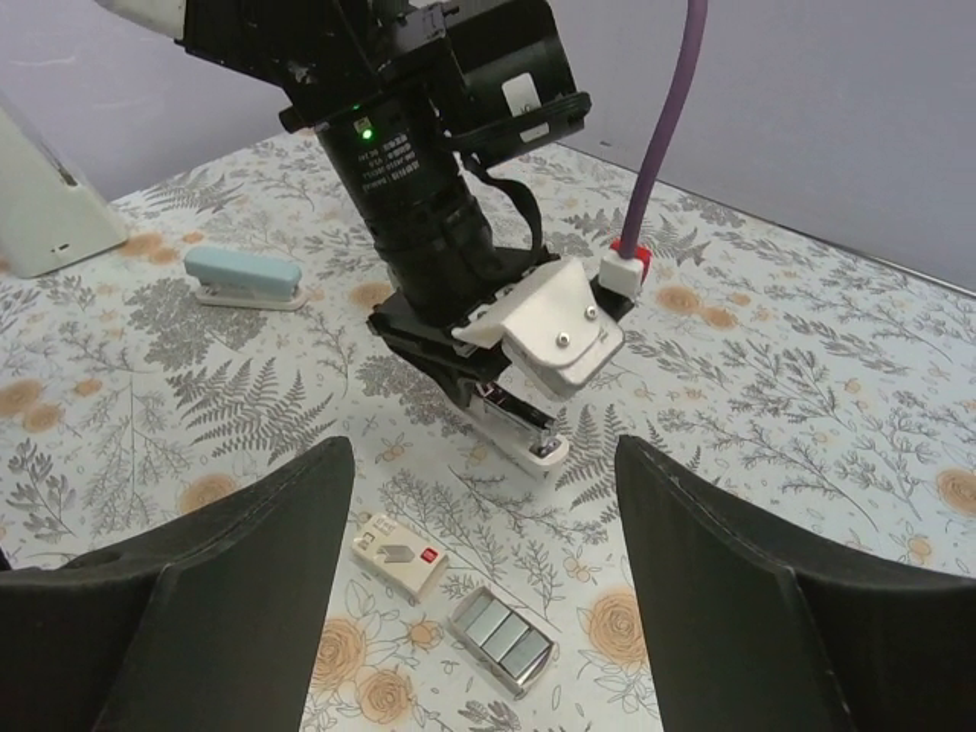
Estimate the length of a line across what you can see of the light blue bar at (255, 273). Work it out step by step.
Real size ≈ 10.2 cm
Edge pixels: (184, 261), (298, 281)
Size in the image = √((298 - 184)² + (281 - 261)²) = 116 px
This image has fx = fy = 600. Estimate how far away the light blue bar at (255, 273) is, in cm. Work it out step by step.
Distance = focal length × real size / size in the image = 600 × 10.2 / 116 = 52.8 cm
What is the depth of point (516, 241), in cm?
62.6
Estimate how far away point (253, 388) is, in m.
0.488
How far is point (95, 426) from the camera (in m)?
0.463
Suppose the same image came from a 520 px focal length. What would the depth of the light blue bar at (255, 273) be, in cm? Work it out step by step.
Distance = focal length × real size / size in the image = 520 × 10.2 / 116 = 45.7 cm
